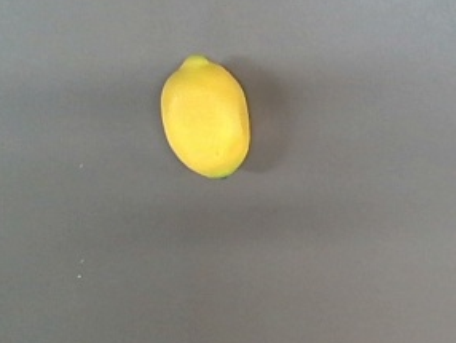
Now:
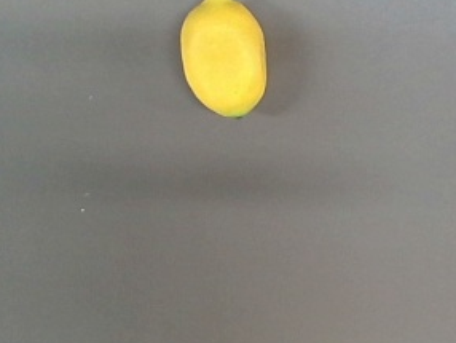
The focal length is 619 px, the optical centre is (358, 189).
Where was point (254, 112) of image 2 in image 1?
[239, 171]
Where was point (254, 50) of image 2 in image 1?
[233, 111]
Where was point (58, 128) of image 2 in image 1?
[51, 197]
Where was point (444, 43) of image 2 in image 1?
[427, 90]
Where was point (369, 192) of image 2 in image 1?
[363, 243]
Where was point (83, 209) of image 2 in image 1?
[80, 276]
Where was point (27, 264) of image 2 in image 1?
[29, 332]
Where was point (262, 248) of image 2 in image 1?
[259, 305]
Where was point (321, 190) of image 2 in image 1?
[314, 244]
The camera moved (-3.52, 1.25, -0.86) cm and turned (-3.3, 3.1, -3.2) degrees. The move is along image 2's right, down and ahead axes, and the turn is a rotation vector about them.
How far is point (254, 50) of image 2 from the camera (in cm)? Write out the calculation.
In image 1: (233, 111)
Lens distortion: small
With the camera's turn undone = (233, 111) rotated by (3.3, -3.1, 3.2) degrees = (202, 65)
Parallax in x = 202 - 254 = -52 px
Pixels from centre = 202 - 358 = -156 px
Depth = (focal length · move right - pixels from centre · move ahead) / parallax = (619 · (-3.52) - (-156) · (-0.86)) / (-52) = (-2178.88 - 134.16) / (-52) = -2313.04 / (-52) = 44.5 cm
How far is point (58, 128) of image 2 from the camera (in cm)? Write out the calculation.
In image 1: (51, 197)
Lens distortion: small
With the camera's turn undone = (51, 197) rotated by (3.3, -3.1, 3.2) degrees = (9, 142)
Parallax in x = 9 - 58 = -49 px
Pixels from centre = 9 - 358 = -349 px
Depth = (focal length · move right - pixels from centre · move ahead) / parallax = (619 · (-3.52) - (-349) · (-0.86)) / (-49) = (-2178.88 - 300.14) / (-49) = -2479.02 / (-49) = 50.6 cm
